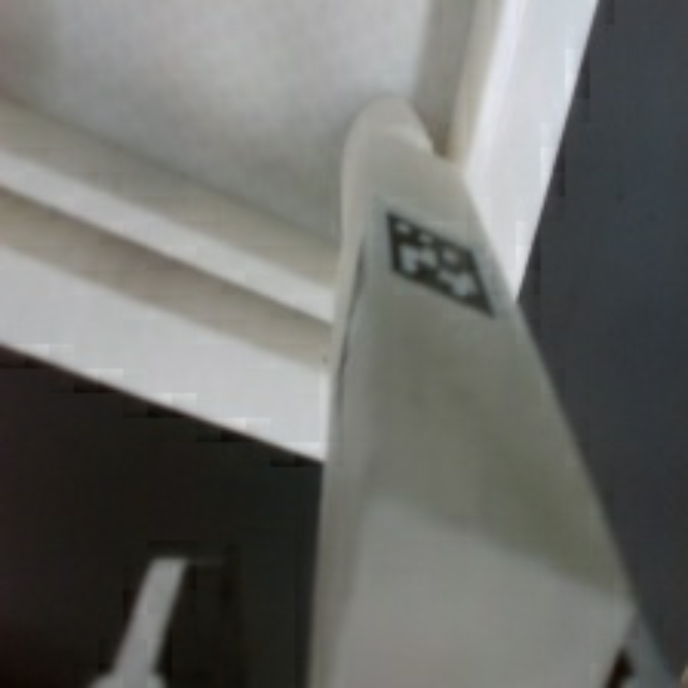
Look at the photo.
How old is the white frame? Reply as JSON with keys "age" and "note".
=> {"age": null, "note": "can't tell the age from a photo"}
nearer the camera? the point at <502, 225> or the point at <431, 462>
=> point at <431, 462>
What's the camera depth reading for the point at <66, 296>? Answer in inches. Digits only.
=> 6.0
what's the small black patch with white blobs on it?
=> Looks like a fiducial marker
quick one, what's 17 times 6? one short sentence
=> 17 times 6 is 102.
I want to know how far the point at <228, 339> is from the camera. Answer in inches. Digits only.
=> 6.2
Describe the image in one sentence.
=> A blurry close-up shows a long off-white piece with a black-and-white square-patterned marker on it, set at the corner of a white frame against dark surroundings.
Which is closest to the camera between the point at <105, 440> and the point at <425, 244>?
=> point at <425, 244>
